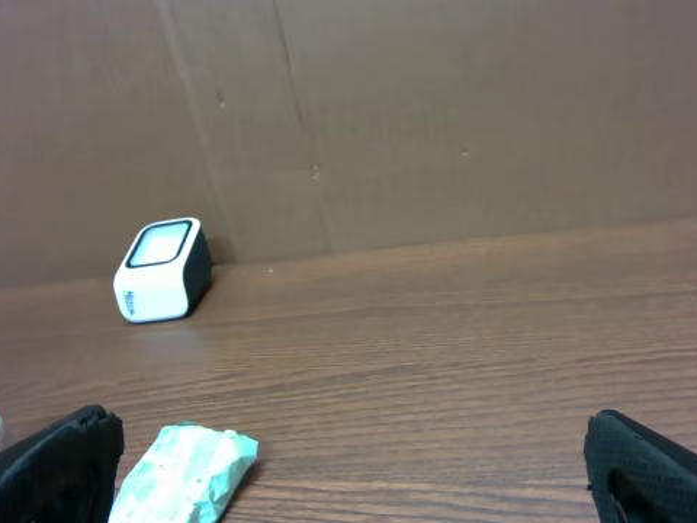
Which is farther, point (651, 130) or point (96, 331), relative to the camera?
point (96, 331)

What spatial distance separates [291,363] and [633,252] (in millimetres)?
388

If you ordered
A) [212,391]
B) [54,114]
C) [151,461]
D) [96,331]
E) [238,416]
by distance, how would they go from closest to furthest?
[151,461] → [238,416] → [212,391] → [96,331] → [54,114]

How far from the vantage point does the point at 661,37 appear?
1.591ft

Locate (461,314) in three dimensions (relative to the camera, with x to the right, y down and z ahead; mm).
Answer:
(112, 53, 464)

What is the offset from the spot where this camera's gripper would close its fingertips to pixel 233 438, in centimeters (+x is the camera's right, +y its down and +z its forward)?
(-8.1, 8.6, 22.8)

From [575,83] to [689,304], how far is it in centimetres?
26.8

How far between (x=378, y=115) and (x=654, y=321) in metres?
0.37

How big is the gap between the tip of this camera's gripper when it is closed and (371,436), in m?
0.27

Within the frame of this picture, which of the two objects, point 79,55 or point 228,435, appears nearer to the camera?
point 228,435

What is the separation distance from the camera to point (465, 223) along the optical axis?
0.61 meters

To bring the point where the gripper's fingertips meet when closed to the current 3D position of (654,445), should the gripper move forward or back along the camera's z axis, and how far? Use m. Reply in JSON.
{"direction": "back", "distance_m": 0.021}

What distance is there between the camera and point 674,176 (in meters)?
0.54

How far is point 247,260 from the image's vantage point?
704 mm

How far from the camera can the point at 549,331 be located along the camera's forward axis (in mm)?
410

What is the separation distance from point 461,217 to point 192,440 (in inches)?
16.71

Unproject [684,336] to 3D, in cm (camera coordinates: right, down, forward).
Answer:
(27.3, 6.1, 37.1)

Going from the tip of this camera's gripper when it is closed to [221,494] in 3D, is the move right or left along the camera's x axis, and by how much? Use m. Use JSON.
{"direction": "left", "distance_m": 0.083}

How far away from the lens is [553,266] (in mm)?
511

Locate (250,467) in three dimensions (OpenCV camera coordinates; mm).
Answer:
(-70, 148, 341)

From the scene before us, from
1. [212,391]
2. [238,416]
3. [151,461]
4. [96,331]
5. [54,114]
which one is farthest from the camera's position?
[54,114]

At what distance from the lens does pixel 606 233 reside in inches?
21.99

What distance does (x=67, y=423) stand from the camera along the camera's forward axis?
0.273 ft

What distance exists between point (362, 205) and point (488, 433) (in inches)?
14.64

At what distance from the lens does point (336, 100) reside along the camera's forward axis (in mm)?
577

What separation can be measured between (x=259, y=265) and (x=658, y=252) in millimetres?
497
